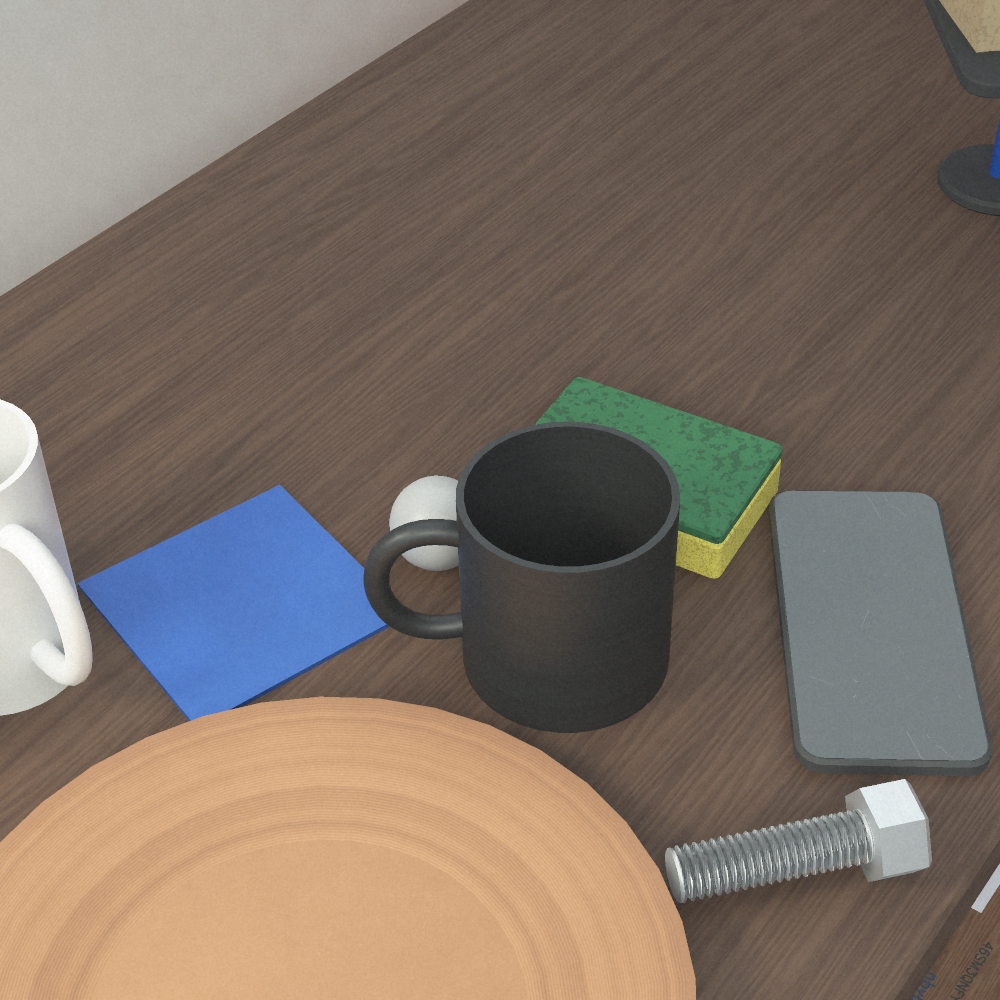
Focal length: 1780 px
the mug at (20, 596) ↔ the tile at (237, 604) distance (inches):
4.0
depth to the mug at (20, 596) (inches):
26.1
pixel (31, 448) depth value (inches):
25.5
